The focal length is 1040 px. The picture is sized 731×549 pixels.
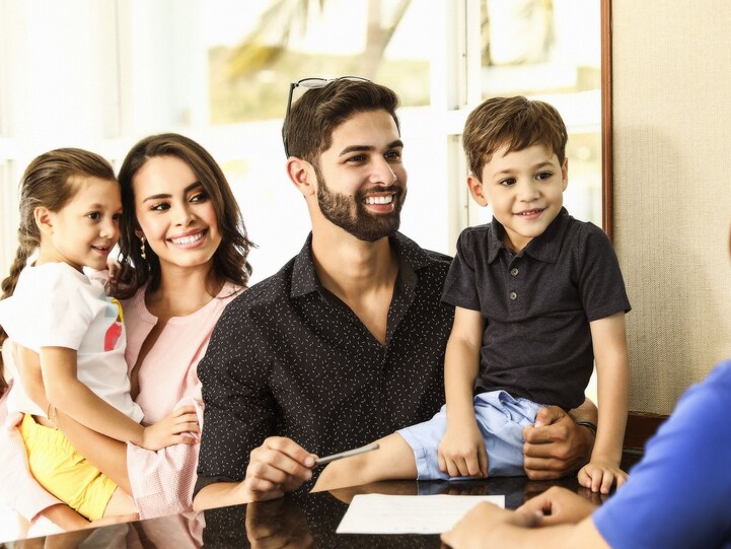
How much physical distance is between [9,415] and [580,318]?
5.10ft

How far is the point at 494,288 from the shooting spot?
6.84 ft

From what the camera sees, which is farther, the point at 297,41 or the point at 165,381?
the point at 297,41

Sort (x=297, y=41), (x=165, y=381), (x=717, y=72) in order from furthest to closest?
(x=297, y=41), (x=165, y=381), (x=717, y=72)

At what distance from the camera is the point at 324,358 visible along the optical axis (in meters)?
2.16

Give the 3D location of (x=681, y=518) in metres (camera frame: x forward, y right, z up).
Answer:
(0.96, 0.29, -0.23)

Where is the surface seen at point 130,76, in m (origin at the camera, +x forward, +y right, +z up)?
(4.63, -1.05, 0.88)

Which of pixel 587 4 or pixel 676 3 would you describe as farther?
pixel 587 4

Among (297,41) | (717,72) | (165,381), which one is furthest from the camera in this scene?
(297,41)

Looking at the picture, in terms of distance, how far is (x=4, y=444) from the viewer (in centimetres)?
269

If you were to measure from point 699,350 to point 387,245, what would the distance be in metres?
0.70

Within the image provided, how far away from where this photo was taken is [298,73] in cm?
414

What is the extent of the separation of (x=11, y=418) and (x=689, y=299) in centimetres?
173

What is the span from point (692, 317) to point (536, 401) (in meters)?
0.36

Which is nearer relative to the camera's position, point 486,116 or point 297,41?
point 486,116

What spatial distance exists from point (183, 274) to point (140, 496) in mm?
588

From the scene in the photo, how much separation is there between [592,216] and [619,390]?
44.4 inches

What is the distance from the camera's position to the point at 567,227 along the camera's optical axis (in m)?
2.04

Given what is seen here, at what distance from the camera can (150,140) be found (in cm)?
271

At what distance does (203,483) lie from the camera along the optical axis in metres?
2.14

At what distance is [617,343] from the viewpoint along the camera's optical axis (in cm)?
194

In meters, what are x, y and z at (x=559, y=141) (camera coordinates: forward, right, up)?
(2.03, 0.38, 0.26)

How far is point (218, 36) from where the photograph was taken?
443cm
